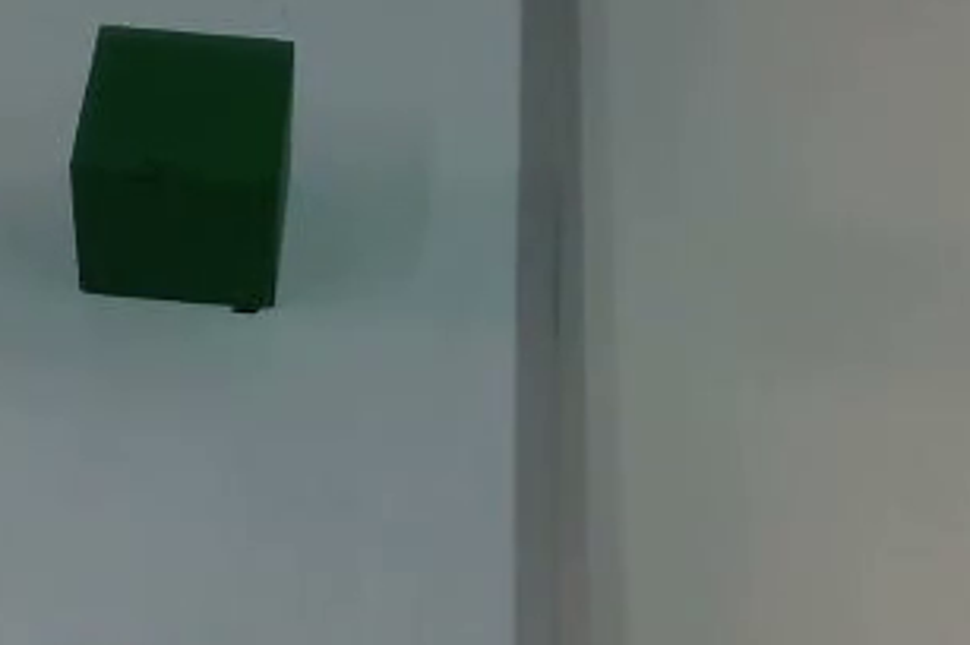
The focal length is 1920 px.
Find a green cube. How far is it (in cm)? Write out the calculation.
Position in the image: (184, 165)
Opposite edges: (168, 299), (191, 31)
Span in pixels = √((191 − 168)² + (299 − 31)²) = 269 px
Physical span ≈ 6.7 cm
Distance from the camera = focal length × physical span / span in pixels = 1920 × 6.7 / 269 = 47.8 cm
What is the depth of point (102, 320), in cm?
48.4
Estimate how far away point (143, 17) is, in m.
0.561
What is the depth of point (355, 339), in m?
0.480
